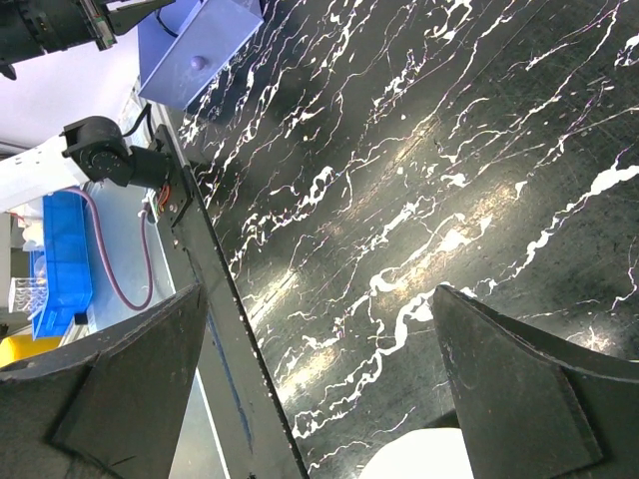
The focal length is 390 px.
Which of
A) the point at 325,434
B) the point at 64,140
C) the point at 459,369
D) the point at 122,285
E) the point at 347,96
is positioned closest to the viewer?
the point at 459,369

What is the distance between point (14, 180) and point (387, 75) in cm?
51.3

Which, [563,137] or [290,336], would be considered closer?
[563,137]

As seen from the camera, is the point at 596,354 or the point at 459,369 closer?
the point at 596,354

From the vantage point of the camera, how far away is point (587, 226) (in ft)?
0.797

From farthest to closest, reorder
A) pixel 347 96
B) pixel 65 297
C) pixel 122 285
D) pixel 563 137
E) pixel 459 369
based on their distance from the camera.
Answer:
pixel 65 297
pixel 122 285
pixel 347 96
pixel 563 137
pixel 459 369

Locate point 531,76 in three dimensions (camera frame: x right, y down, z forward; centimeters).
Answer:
(14.8, -11.9, 27.5)

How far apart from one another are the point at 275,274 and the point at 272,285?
13 mm

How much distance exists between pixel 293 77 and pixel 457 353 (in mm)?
418

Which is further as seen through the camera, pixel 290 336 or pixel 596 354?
pixel 290 336

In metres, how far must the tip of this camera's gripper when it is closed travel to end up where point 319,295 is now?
0.247

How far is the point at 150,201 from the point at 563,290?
2.166 ft

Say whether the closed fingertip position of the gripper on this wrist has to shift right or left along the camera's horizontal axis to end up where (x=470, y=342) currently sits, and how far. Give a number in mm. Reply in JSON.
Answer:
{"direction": "right", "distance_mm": 44}

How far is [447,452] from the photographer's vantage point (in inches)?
9.85

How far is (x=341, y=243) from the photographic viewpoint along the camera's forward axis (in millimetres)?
382

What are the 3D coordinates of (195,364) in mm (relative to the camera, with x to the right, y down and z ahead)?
(-45, 42, 136)

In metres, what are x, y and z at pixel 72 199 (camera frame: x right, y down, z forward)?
(-0.626, -0.111, 0.965)

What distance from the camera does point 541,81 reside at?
270 millimetres

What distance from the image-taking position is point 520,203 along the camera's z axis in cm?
27.2

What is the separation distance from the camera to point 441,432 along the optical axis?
0.251m

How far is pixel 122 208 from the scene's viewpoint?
800mm

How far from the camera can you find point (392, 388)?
32.6 centimetres

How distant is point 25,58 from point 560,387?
0.577 metres

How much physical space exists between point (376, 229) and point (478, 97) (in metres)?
0.135

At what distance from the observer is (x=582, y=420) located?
0.064 m

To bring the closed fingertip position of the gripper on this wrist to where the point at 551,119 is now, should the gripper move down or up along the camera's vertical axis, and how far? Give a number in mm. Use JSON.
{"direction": "up", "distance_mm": 104}

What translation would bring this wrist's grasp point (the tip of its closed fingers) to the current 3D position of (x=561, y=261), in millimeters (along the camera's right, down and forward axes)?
(156, -8, 102)
